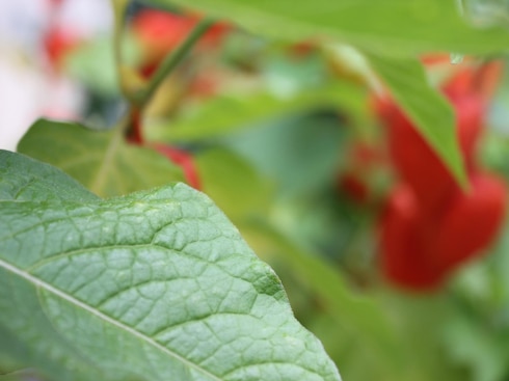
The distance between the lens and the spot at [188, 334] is 28.5cm.
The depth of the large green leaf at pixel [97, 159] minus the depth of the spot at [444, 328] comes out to -22.6cm.
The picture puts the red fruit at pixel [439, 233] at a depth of 54.0cm.
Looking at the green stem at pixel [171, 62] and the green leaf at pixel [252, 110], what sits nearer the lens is the green stem.
